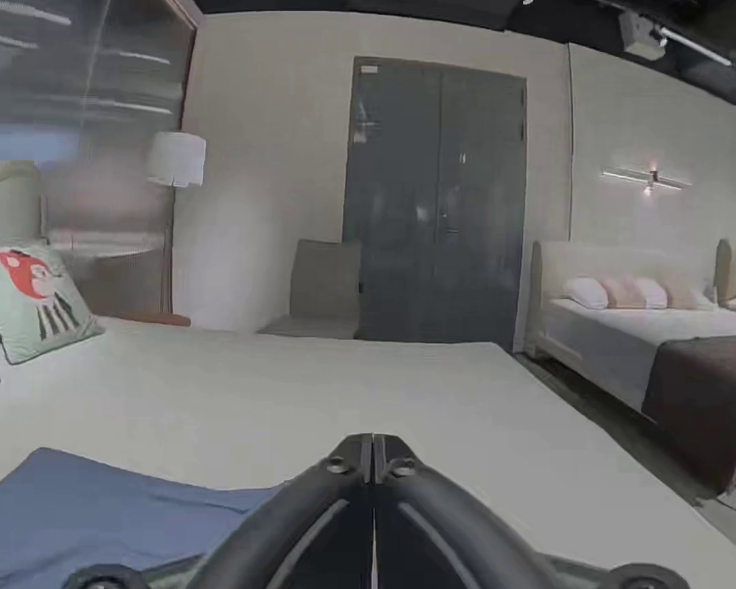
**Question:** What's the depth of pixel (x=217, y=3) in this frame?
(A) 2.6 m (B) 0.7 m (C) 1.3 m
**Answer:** (A)

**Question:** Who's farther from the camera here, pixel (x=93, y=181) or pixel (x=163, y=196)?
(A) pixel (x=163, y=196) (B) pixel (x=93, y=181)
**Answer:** (A)

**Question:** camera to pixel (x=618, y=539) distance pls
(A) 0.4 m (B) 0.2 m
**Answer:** (A)

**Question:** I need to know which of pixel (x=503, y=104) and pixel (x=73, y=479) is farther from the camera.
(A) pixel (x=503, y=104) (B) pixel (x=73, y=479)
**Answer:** (A)

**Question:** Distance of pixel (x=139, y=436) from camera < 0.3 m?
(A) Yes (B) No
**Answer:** (B)

